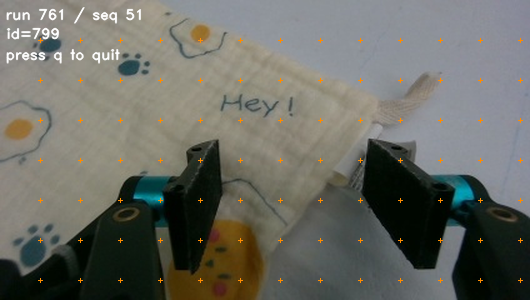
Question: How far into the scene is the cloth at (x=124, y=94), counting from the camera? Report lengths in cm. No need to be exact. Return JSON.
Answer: {"value_cm": 13}

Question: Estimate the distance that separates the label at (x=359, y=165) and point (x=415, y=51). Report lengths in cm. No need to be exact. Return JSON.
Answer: {"value_cm": 8}

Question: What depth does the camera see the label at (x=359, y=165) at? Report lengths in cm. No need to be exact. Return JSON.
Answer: {"value_cm": 10}

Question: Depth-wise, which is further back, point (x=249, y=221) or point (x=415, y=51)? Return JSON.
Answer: {"value": "point (x=415, y=51)"}

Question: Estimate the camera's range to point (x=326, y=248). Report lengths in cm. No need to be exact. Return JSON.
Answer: {"value_cm": 10}

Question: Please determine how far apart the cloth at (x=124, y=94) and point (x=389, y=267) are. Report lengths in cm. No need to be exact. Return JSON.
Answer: {"value_cm": 13}

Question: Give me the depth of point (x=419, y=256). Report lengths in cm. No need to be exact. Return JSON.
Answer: {"value_cm": 7}

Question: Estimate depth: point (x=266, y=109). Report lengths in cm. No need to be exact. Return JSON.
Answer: {"value_cm": 12}

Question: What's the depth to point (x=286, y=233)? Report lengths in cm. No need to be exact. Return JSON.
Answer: {"value_cm": 10}

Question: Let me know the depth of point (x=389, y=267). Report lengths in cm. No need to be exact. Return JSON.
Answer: {"value_cm": 10}

